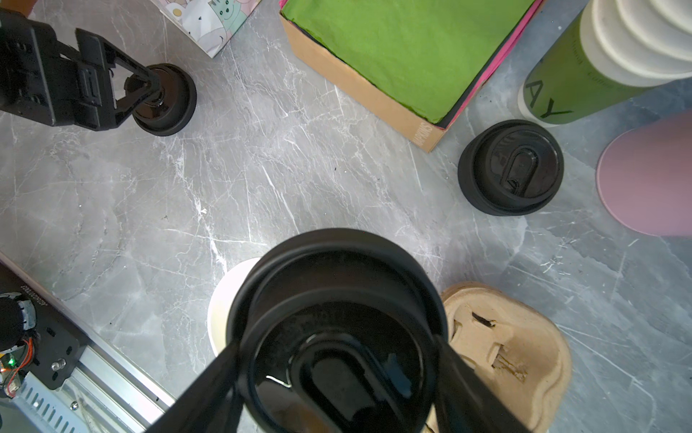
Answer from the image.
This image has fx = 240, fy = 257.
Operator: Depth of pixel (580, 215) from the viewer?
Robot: 25.4cm from the camera.
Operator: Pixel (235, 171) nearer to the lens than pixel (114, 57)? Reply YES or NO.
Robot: NO
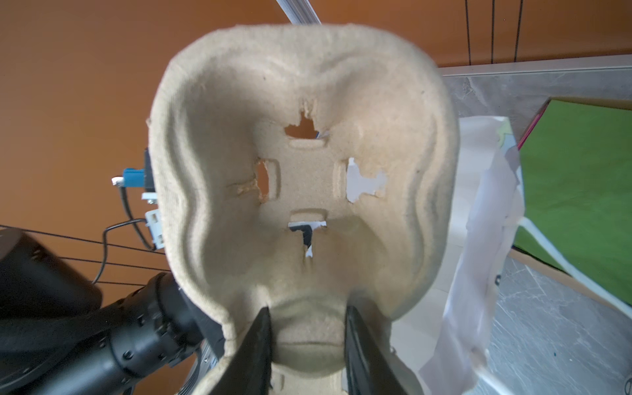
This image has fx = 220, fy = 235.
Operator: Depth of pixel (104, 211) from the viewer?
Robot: 41.3cm from the camera.
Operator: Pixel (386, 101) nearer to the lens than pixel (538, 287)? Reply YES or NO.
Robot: YES
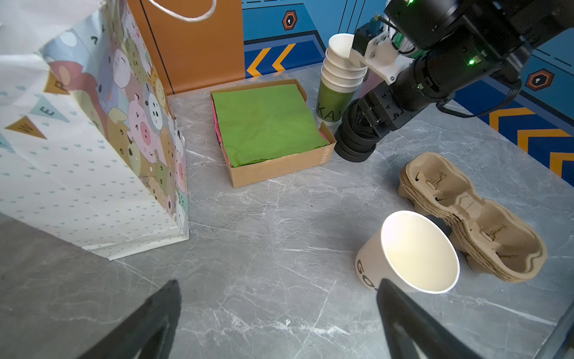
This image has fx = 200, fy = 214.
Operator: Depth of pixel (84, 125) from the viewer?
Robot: 13.3cm from the camera.
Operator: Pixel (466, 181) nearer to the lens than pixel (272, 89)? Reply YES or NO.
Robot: YES
